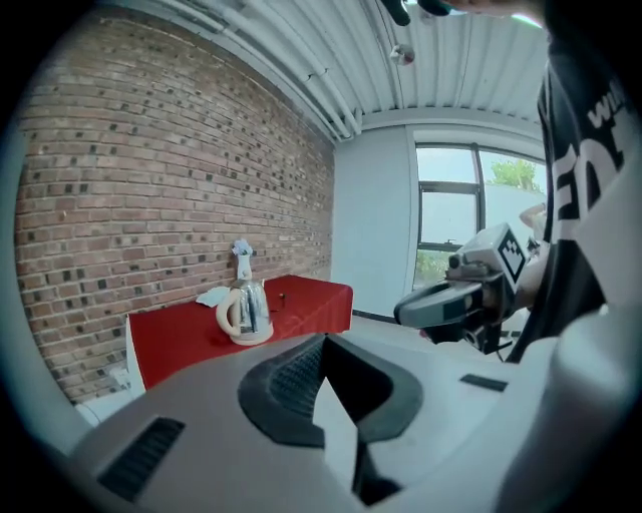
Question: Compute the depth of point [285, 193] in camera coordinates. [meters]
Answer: 1.27 meters or so.

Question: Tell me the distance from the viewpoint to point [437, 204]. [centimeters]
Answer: Depth: 161 centimeters.

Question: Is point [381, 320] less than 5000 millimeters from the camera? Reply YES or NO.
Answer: YES

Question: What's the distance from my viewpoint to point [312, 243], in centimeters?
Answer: Close to 173 centimeters.

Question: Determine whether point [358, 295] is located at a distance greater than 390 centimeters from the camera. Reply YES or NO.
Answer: NO

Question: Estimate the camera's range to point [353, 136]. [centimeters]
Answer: Approximately 177 centimeters.

